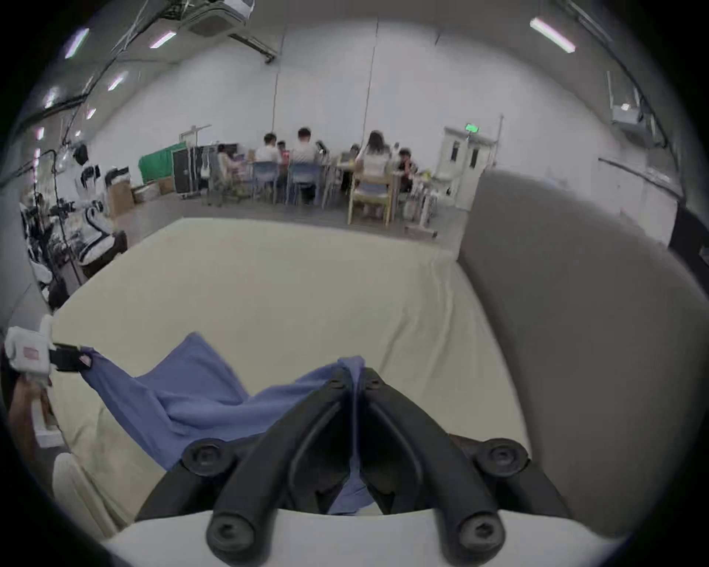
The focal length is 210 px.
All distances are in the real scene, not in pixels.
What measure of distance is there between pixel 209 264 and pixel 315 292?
508 mm

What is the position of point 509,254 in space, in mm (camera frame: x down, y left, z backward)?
(-100, -531, -590)

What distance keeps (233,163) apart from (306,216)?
76.59 inches

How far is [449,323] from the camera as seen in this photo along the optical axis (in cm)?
63.7

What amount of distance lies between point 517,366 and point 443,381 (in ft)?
0.793

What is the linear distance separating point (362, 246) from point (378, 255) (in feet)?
0.385

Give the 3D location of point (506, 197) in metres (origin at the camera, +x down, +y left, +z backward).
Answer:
(-0.328, -0.578, -0.616)

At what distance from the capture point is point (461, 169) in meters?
4.687

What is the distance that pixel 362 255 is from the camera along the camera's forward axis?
3.161ft

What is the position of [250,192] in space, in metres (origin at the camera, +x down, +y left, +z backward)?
(-1.979, 2.247, -3.901)

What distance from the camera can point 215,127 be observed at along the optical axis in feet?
14.424

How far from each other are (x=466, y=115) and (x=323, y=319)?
6.245 m

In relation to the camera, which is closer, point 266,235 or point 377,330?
point 377,330

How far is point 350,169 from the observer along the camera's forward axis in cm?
294.5

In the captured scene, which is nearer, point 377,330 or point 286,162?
point 377,330

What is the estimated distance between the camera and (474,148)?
4.308m

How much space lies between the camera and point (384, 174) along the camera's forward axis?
2498 millimetres

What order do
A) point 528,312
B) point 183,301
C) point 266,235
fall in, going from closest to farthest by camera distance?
point 528,312 → point 183,301 → point 266,235

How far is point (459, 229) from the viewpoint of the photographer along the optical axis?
3.525 metres

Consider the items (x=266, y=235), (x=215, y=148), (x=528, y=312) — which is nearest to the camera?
(x=528, y=312)

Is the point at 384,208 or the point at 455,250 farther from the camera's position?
the point at 384,208

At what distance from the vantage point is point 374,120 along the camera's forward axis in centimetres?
424.3

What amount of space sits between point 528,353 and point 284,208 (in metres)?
3.543
